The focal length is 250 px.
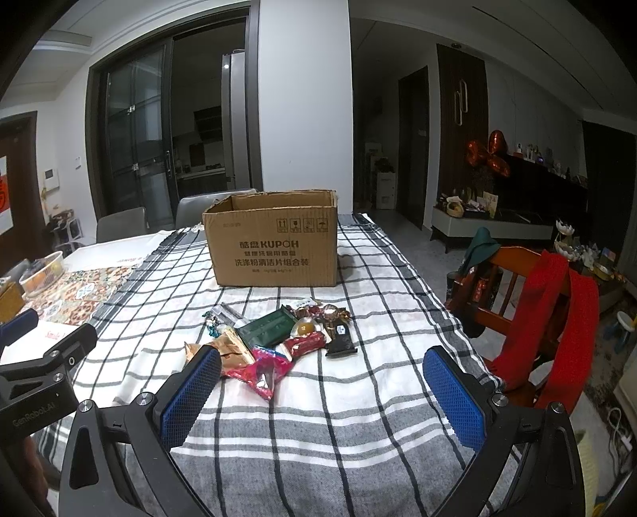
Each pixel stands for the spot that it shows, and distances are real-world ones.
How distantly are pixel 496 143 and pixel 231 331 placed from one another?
303.0 centimetres

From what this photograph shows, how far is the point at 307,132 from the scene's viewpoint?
1.349 m

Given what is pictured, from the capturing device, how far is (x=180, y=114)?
2.714 m

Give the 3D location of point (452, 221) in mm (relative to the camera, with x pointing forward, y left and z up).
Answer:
(2075, -1247, 504)

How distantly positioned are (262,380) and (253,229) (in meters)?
0.243

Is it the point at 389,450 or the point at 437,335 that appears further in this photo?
the point at 437,335

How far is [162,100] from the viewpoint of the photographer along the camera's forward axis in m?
1.143

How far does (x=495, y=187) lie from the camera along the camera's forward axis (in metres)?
2.108

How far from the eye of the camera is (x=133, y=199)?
4.879 ft

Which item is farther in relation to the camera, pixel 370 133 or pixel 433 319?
pixel 370 133

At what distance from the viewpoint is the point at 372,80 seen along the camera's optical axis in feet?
9.337

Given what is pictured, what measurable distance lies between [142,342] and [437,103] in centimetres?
293.1

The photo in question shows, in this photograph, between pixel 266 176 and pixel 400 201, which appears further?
pixel 400 201

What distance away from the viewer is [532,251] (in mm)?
411

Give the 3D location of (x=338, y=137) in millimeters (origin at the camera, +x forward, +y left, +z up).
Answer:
(1379, -103, 867)

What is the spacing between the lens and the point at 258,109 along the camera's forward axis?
1.242 metres

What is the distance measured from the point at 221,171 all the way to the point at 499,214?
3618 mm
